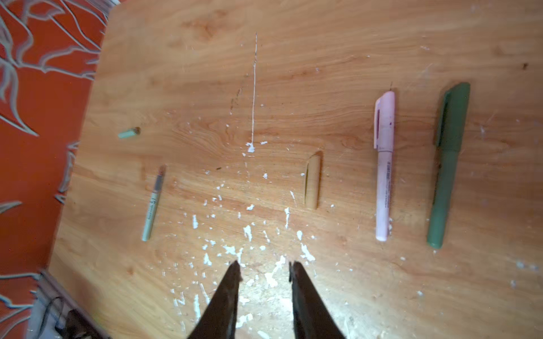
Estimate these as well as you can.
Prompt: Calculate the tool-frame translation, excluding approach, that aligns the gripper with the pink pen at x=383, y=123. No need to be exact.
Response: 12 centimeters right / 4 centimeters up

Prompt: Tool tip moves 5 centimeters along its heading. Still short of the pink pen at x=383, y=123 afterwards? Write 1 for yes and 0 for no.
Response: 1

